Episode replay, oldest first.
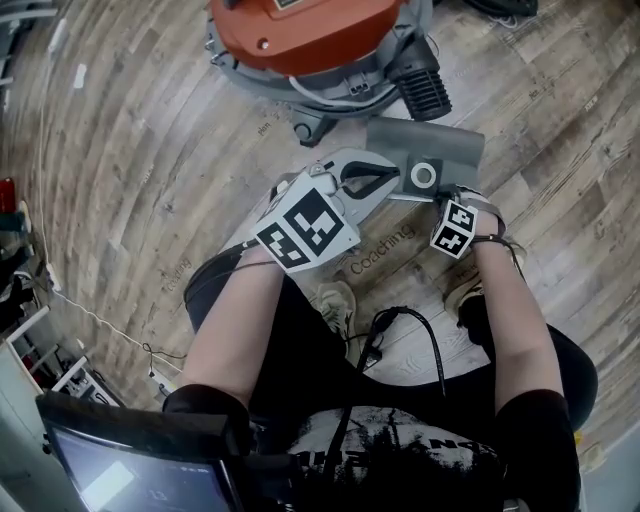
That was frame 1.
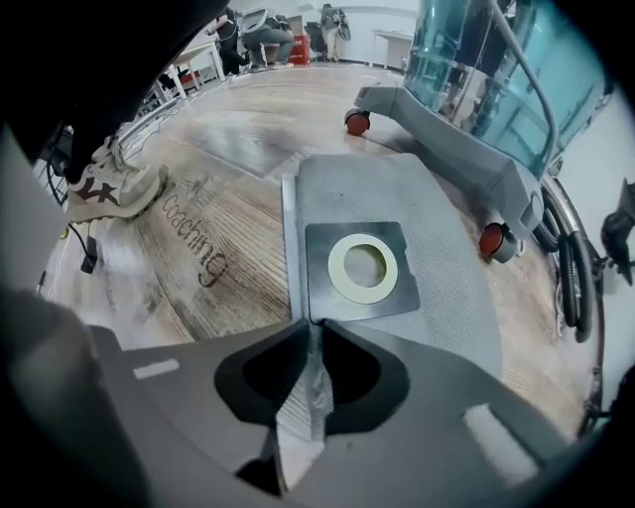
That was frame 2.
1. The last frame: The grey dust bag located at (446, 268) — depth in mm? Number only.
127
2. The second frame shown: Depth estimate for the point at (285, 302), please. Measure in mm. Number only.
135
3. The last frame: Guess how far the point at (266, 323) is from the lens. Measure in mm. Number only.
127
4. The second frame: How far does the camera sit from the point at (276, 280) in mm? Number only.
143
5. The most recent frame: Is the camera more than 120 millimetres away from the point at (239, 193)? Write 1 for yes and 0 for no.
1
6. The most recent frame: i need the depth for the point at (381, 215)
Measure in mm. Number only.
144
